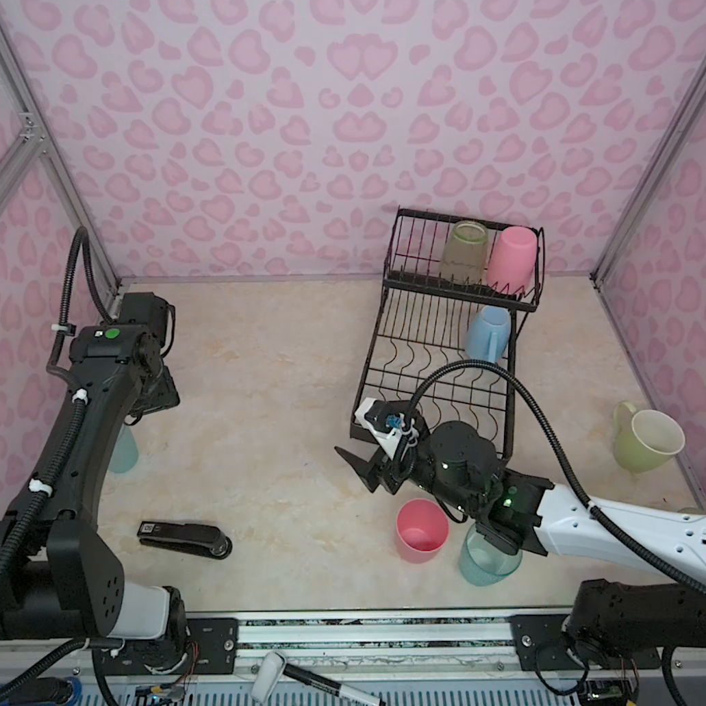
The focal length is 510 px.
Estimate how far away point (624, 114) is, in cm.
96.0
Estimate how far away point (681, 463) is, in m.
0.977
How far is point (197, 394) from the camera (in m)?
1.038
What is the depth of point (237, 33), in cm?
85.5
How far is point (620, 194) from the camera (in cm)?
109.6
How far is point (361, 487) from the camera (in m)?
0.905
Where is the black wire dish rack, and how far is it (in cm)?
(540, 240), 87.0 cm
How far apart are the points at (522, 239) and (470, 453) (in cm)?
45.1
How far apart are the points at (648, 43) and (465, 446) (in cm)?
77.7
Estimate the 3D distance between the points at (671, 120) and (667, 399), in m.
0.548
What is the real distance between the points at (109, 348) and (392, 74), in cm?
68.4
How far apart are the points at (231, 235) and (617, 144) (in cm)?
82.1
